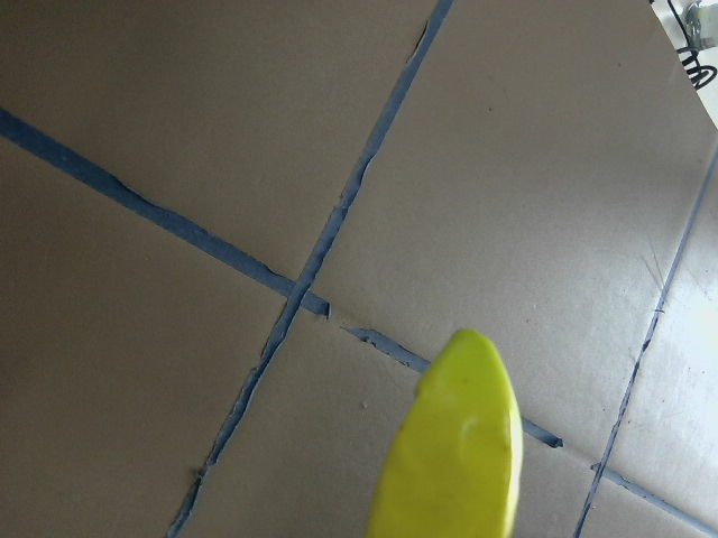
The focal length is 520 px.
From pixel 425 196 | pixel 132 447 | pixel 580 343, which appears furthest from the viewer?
pixel 580 343

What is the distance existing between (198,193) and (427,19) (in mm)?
191

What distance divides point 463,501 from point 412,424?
0.092 feet

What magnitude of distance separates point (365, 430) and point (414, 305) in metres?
0.09

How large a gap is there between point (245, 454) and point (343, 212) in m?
0.15

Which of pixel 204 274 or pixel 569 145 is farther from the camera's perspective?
pixel 569 145

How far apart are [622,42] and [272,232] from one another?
379 millimetres

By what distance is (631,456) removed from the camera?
21.65 inches

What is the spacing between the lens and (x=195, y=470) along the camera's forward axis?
0.913 ft

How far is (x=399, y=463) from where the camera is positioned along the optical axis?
157mm

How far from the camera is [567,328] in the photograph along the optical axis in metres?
0.46

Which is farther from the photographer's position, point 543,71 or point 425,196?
point 543,71

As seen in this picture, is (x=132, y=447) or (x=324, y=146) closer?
(x=132, y=447)

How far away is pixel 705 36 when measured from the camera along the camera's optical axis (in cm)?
71.7

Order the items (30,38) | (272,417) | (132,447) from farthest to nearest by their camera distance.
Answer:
(272,417) → (132,447) → (30,38)

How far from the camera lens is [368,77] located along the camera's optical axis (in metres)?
0.32

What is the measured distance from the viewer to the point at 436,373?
0.582ft

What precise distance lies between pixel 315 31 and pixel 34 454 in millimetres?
256

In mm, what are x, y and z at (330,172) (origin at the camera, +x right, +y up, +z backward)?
(-17, 59, -307)

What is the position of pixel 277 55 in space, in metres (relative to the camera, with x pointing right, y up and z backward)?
(-0.044, 0.117, -0.281)

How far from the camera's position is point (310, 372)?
0.31 m

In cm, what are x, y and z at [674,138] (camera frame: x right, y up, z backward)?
(32.4, 13.8, -53.5)

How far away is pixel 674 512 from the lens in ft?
2.06
